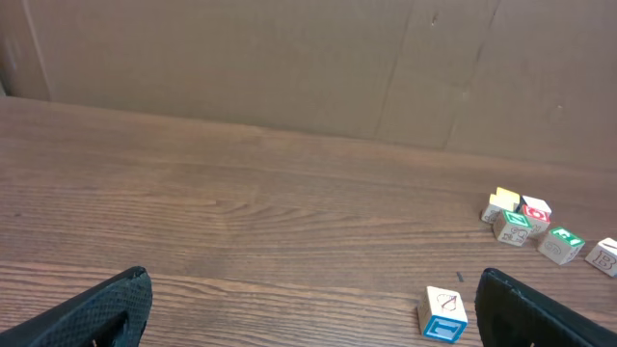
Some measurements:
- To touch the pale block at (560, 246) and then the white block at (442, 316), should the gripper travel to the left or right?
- left
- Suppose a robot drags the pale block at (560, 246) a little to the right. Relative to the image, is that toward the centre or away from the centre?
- away from the centre
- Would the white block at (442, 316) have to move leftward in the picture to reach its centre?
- yes
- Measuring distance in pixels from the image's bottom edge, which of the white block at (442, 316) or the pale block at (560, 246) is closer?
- the white block
